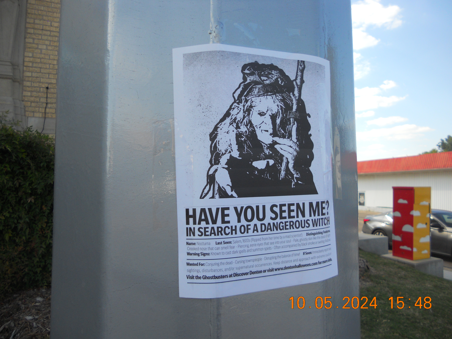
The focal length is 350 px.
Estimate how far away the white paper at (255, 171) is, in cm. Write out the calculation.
Endpoints: (250, 47), (258, 291)
True span ≈ 28.8 cm
Span in the image = √((258 − 250)² + (291 − 47)²) = 244 px
Distance = focal length × true span ÷ span in the image = 350 × 28.8 ÷ 244 = 41.3 cm
